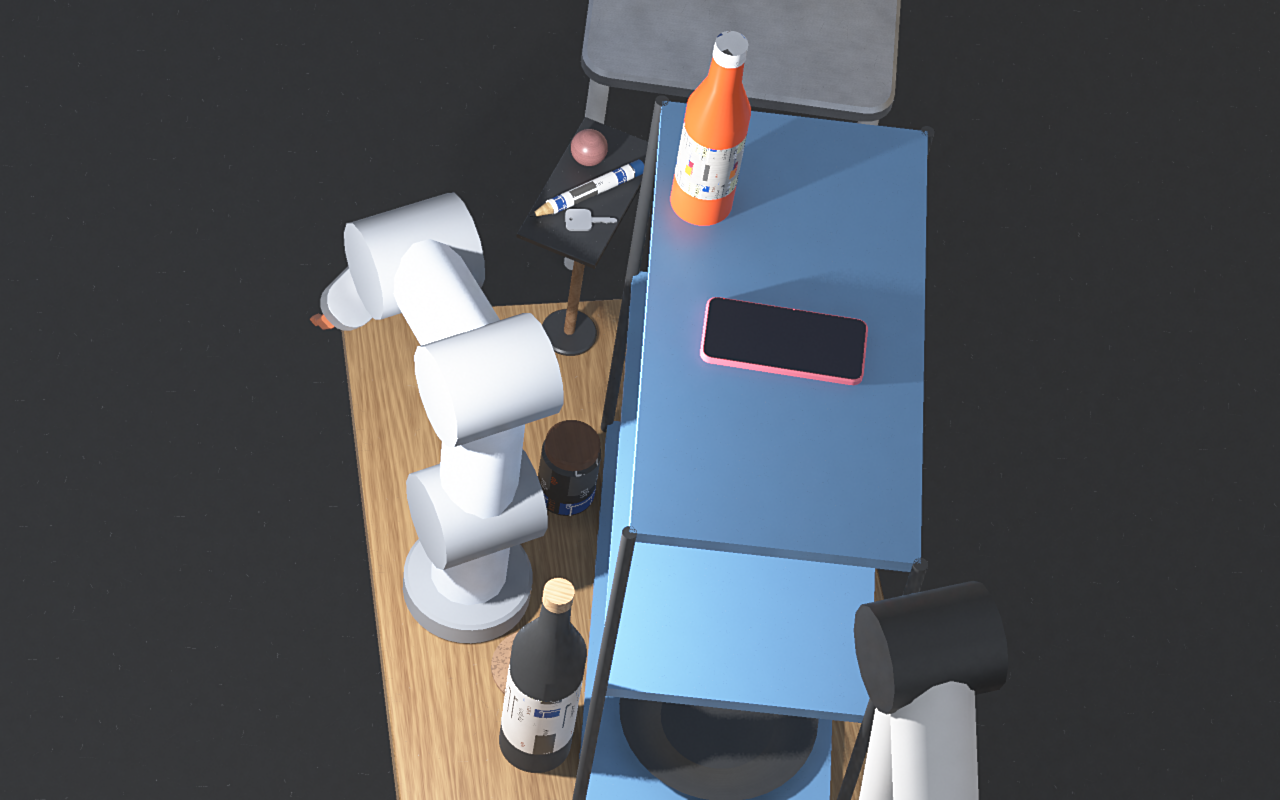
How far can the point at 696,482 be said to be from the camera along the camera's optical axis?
3037mm

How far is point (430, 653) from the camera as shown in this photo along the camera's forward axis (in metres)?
3.565

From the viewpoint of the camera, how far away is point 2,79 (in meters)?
5.111

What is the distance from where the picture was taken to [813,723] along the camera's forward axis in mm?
3528

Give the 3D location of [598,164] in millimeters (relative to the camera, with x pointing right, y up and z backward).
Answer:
(-45, 255, -3627)

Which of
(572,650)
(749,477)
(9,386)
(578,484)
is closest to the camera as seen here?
(749,477)

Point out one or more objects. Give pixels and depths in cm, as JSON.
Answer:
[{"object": "bottle", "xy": [543, 685], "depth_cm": 334.8}]

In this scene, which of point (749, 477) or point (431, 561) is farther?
point (431, 561)

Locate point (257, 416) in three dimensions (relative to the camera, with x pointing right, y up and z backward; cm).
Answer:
(-54.8, -2.4, -480.8)

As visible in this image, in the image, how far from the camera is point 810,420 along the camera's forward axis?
3089 millimetres

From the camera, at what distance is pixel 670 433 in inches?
120.65

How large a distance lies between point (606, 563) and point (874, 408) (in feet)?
2.007

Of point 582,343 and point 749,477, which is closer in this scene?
point 749,477

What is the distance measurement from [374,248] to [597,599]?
1.556 feet

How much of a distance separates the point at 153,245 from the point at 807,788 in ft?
5.989

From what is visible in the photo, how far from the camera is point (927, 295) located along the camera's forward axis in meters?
5.059

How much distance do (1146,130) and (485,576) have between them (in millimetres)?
2105

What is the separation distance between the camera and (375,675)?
4585 mm
